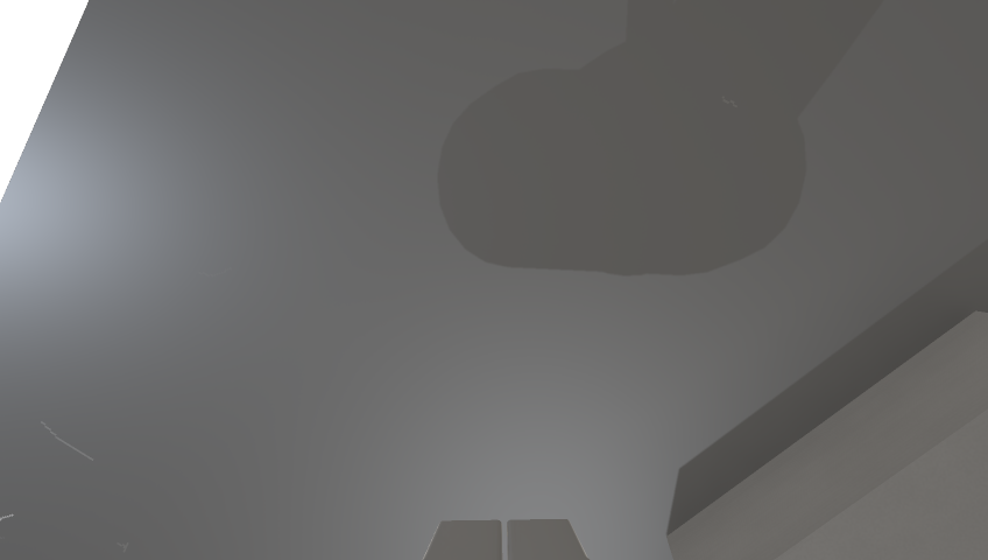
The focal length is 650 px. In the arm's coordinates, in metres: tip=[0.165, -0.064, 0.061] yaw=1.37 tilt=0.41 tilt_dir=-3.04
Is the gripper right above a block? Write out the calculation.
Block: pixel (872, 473)
Where the gripper would land: (547, 383)
Offset right in the picture ≈ 0.094 m
Offset up in the picture ≈ -0.015 m
Picture right, in the arm's axes = (cos(yaw), sin(yaw)) = (cos(1.37), sin(1.37)) = (0.199, 0.980)
Picture up, in the arm's axes = (-sin(yaw), cos(yaw)) = (-0.980, 0.199)
Move = offset right * picture right + offset up * picture up = 0.094 * (0.199, 0.980) + (-0.015) * (-0.980, 0.199) = (0.033, 0.089) m
Goal = tip + move = (0.165, -0.064) + (0.033, 0.089) = (0.198, 0.025) m
Length of the move = sqrt(0.033^2 + 0.089^2) = 0.095 m
Lined up (within 0.02 m)? 0.095 >= 0.02, so no
